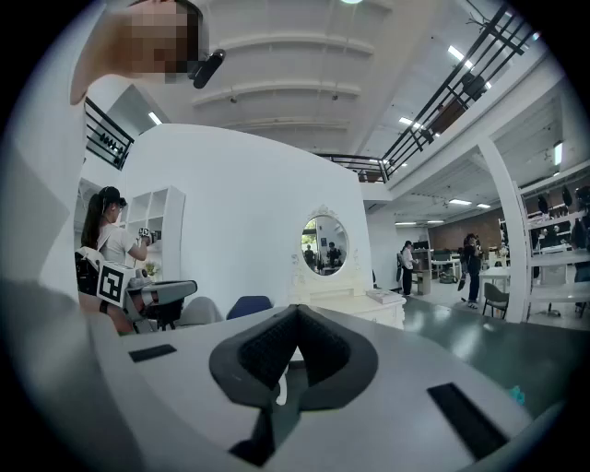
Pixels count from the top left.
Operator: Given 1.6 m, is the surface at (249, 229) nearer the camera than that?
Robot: yes
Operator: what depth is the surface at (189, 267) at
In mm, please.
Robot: 1184
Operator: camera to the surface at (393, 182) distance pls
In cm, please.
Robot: 283.4
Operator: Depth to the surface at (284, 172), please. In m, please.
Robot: 1.353
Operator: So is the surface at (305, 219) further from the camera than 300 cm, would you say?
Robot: no
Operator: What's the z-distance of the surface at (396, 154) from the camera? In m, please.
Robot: 2.750
